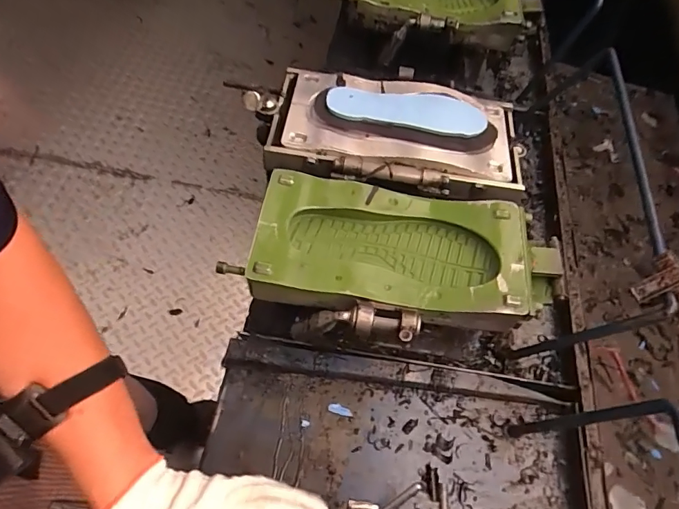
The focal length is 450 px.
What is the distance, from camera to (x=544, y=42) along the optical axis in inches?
44.64

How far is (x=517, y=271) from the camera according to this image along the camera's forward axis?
1.806 feet

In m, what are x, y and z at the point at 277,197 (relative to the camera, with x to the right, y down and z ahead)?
(-0.079, -0.074, 0.595)

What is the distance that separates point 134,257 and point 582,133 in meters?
1.364

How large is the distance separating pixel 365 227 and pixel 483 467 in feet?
1.188

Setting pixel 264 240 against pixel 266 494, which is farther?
pixel 264 240

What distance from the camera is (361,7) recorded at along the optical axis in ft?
2.774

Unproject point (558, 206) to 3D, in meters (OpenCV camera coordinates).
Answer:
(0.419, -0.093, 0.825)

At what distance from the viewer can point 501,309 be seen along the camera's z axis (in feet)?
1.709

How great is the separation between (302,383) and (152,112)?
155.2 cm

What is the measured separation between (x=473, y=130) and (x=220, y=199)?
111.7 centimetres

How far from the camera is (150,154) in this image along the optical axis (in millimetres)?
1663

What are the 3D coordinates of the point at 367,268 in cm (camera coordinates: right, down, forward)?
(3.5, 1.7, 55.1)

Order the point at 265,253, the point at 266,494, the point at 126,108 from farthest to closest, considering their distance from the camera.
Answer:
the point at 126,108 > the point at 265,253 > the point at 266,494

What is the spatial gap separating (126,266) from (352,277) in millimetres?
1123

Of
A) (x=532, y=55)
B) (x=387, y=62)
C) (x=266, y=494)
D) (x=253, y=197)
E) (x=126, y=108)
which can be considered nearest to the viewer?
(x=266, y=494)

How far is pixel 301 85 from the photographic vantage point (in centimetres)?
72.5

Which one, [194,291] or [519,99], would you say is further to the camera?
[194,291]

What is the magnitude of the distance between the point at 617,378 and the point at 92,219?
1.514 meters

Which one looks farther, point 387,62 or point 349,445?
point 387,62

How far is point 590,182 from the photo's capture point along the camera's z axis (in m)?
1.032

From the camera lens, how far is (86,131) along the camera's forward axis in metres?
1.680

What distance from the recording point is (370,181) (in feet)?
2.025
